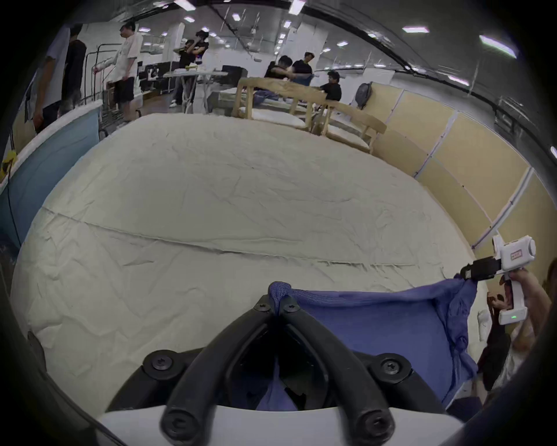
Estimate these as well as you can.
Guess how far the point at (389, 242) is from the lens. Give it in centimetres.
34.0 centimetres
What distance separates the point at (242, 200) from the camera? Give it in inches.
11.9 inches
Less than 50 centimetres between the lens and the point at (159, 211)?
yes
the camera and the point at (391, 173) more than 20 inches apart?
yes
